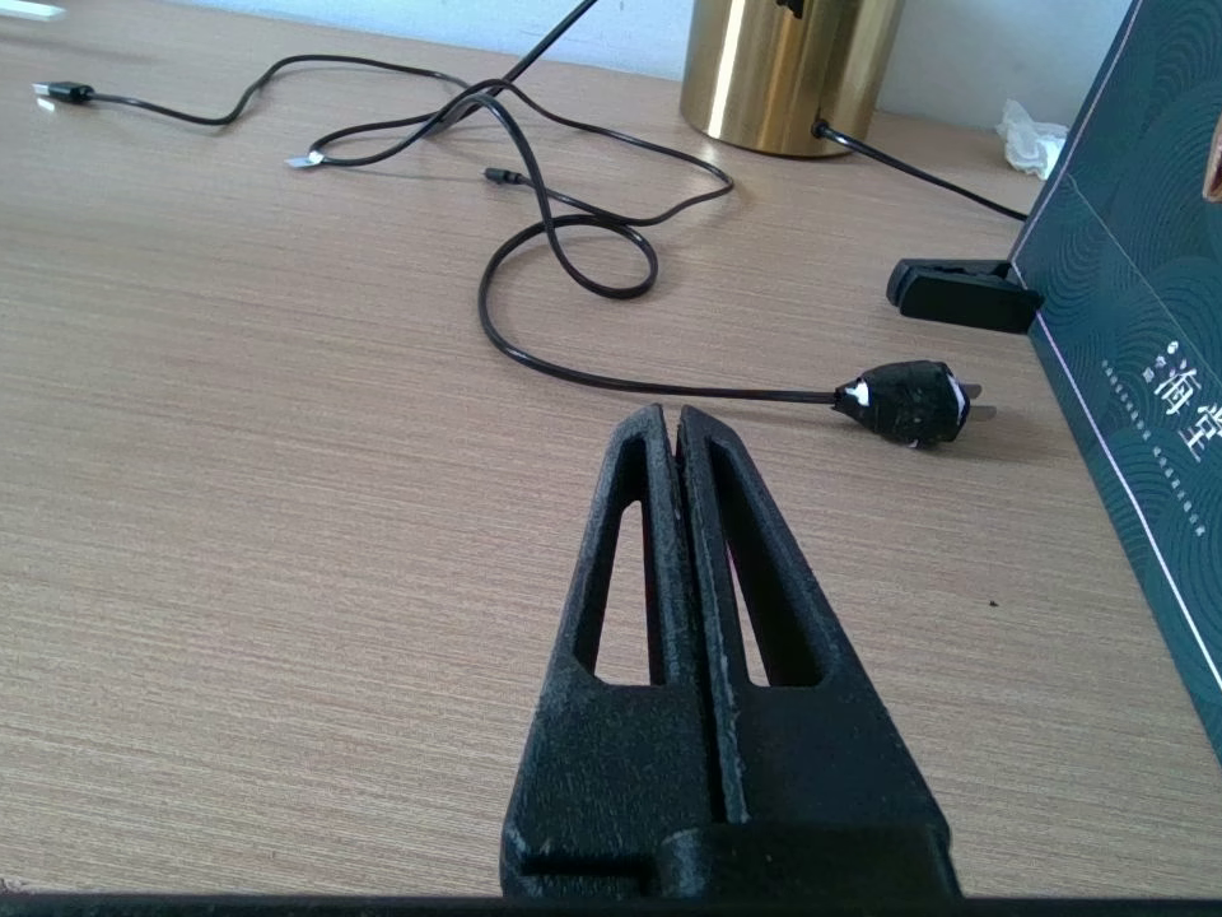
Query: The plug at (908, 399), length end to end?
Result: 0.052 m
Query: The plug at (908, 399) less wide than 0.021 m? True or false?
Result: false
